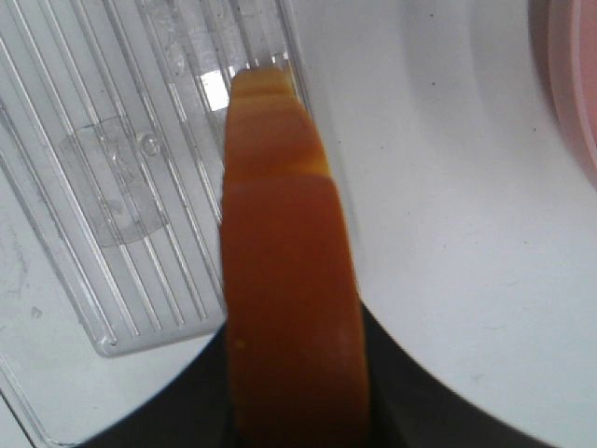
<question>What depth would a depth sensor at the camera report for the tray at (113, 187)? No need to be exact. Tell me briefly.</question>
<answer>Depth: 19 cm.</answer>
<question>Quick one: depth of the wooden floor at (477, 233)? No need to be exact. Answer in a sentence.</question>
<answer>I don't see any wooden floor in this image.</answer>
<question>I'd like the distance from the camera to pixel (384, 220). No need to be exact. Tell me briefly.</question>
<answer>Close to 21 cm.</answer>
<question>What's the camera depth reading for pixel (19, 119)? No need to be exact. Tell me briefly.</question>
<answer>18 cm or so.</answer>
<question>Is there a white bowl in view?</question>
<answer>no</answer>
